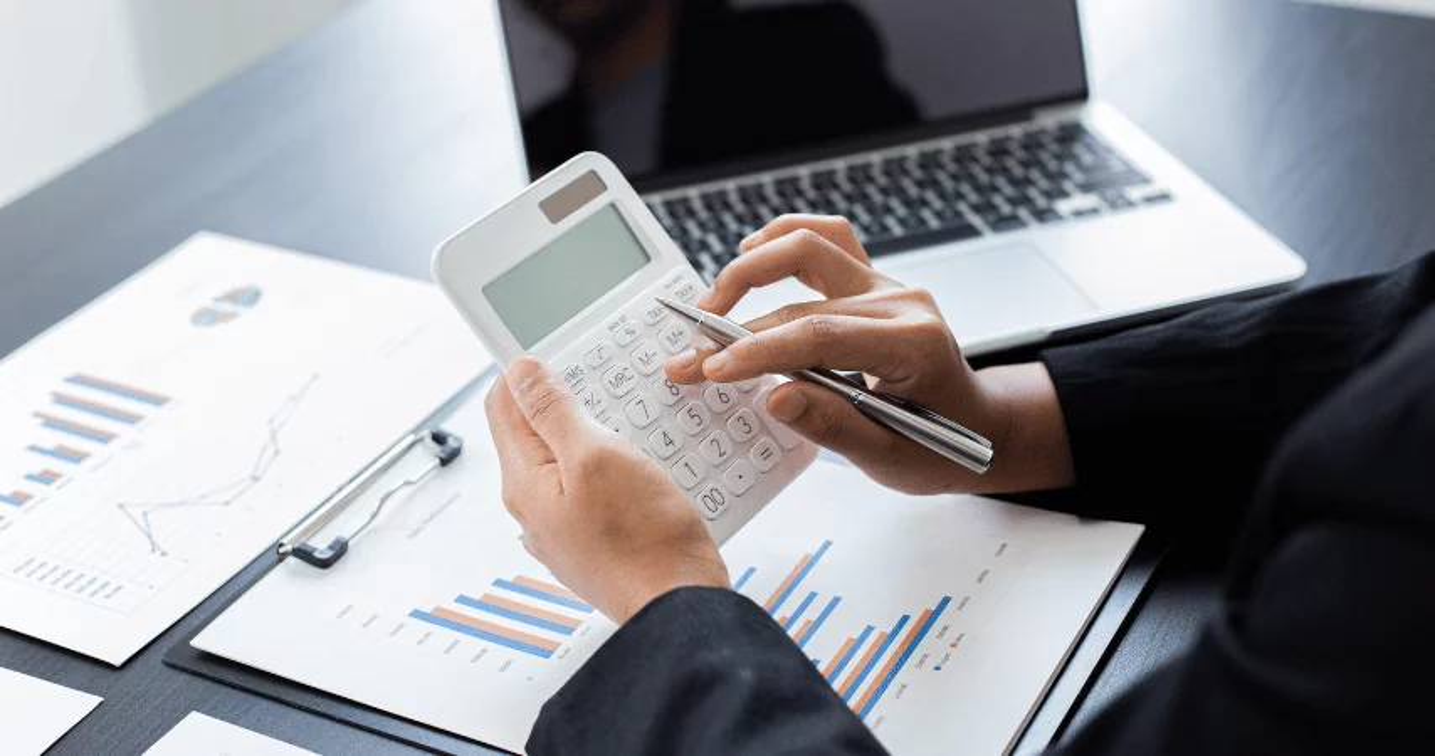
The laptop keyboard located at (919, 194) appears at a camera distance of 111.2 centimeters.
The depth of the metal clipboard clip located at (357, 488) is 93.4 centimeters.
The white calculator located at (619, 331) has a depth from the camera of 87.9 centimeters.
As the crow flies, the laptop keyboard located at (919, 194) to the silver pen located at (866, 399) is 28.2 centimeters.
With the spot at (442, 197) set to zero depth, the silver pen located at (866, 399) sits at -32.1 centimeters.
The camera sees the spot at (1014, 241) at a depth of 107.3 centimeters.
